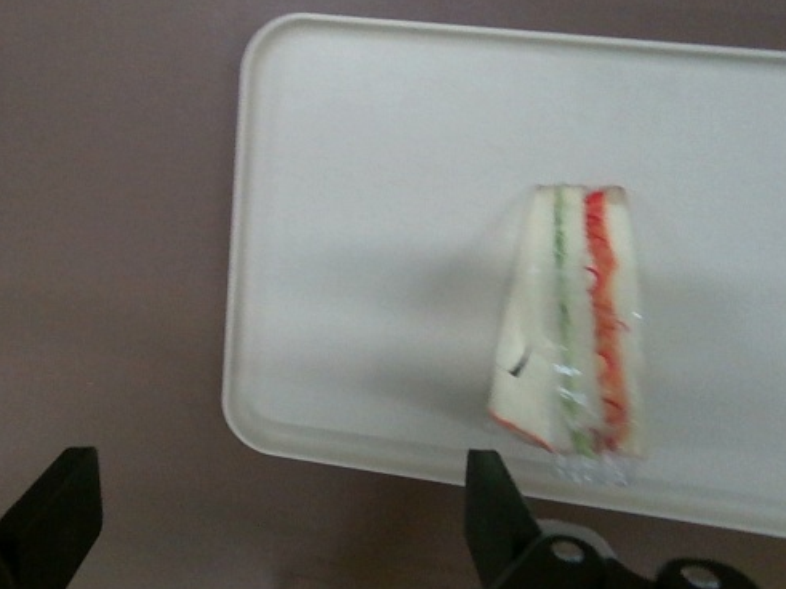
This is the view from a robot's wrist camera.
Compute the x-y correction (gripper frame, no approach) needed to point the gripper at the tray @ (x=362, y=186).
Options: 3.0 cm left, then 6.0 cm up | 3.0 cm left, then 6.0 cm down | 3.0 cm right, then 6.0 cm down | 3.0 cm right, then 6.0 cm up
3.0 cm right, then 6.0 cm up
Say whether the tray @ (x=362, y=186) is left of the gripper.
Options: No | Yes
No
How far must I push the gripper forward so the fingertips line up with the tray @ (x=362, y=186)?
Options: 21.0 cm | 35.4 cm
21.0 cm
